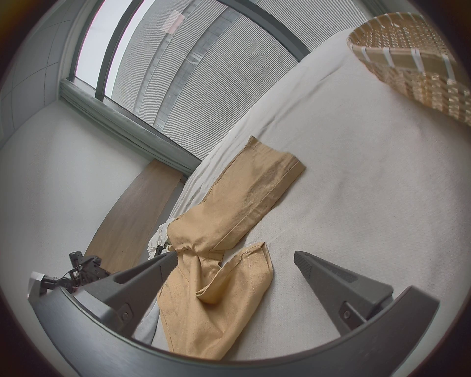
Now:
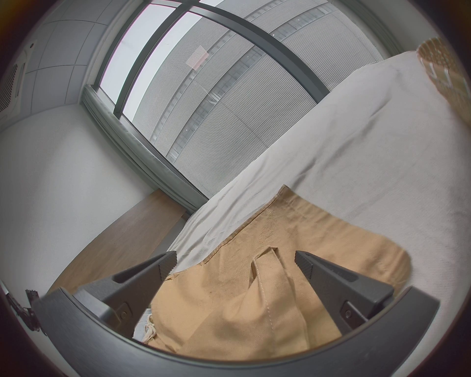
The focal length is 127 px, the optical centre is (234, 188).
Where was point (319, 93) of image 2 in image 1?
[299, 52]
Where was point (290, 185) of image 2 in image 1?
[256, 135]
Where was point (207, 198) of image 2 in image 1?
[200, 160]
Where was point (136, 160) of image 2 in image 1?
[128, 136]
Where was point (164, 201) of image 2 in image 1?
[161, 168]
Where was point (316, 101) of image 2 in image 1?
[298, 60]
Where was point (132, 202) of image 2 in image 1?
[132, 175]
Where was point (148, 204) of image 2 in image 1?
[148, 174]
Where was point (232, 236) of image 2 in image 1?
[220, 177]
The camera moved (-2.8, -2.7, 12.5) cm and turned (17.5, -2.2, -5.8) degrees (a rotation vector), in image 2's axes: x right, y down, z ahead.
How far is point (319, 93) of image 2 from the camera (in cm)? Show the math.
Same point in image 1: (299, 52)
Lens distortion: too large to triangulate
Depth: about 67.5 cm
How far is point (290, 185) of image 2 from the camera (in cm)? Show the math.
Same point in image 1: (256, 135)
Lens distortion: small
Corrected for the turn = (256, 135) rotated by (-17.5, 2.2, 5.8) degrees = (262, 179)
Parallax in x = 262 - 290 = -28 px
Pixels from centre = 262 - 234 = 28 px
Depth = (focal length * move right - pixels from centre * move ahead) / parallax = (127 * (-2.8) - 28 * 12.5) / (-28) = (-355.6 - 350) / (-28) = -705.6 / (-28) = 25.2 cm
